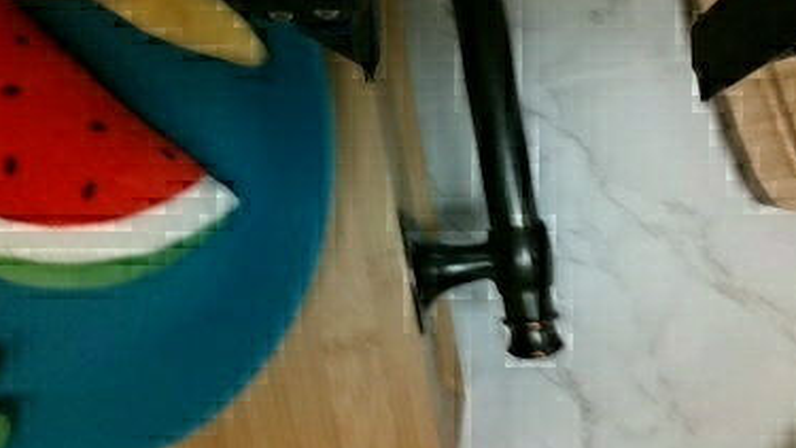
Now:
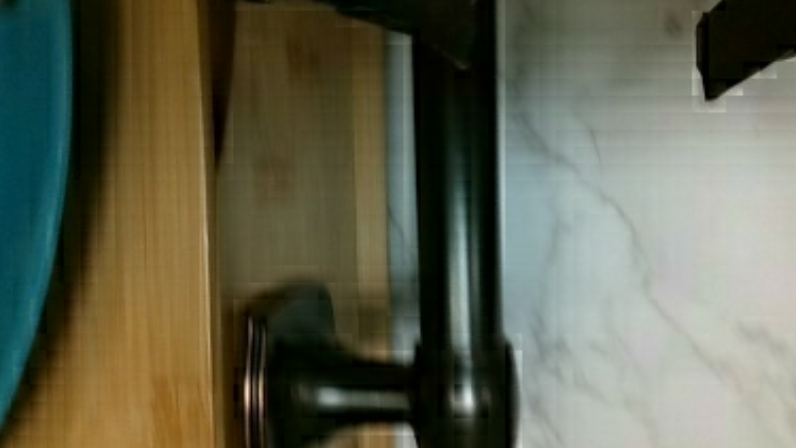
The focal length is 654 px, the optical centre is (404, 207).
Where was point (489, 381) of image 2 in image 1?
[534, 246]
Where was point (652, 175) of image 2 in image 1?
[596, 114]
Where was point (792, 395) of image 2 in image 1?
[701, 239]
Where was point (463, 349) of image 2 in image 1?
[519, 227]
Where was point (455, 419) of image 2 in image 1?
[520, 266]
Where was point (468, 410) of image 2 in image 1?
[526, 260]
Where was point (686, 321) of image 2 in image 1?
[630, 205]
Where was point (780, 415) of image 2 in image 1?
[695, 252]
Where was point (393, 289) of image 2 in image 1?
[436, 219]
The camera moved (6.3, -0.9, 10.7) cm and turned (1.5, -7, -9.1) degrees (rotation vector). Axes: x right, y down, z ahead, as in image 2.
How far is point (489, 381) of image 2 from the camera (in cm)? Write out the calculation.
Same point in image 1: (534, 246)
Lens distortion: small
Corrected for the turn = (534, 246) rotated by (-1.5, 7, 9.1) degrees = (610, 292)
Shift in x = 610 - 489 = 121 px
Pixels from centre = 610 - 404 = 206 px
Depth = (focal length * move right - pixels from centre * move ahead) / shift = (654 * 6.3 - 206 * 10.7) / 121 = (4120.2 - 2204.2) / 121 = 1916 / 121 = 15.8 cm
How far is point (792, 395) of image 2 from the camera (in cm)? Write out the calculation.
Same point in image 1: (701, 239)
Lens distortion: small
Corrected for the turn = (701, 239) rotated by (-1.5, 7, 9.1) degrees = (793, 315)
Shift in y = 315 - 395 = -80 px
Pixels from centre = 315 - 207 = 108 px
Depth = (focal length * move down - pixels from centre * move ahead) / shift = (654 * (-0.9) - 108 * 10.7) / (-80) = (-588.6 - 1155.6) / (-80) = -1744.2 / (-80) = 21.8 cm
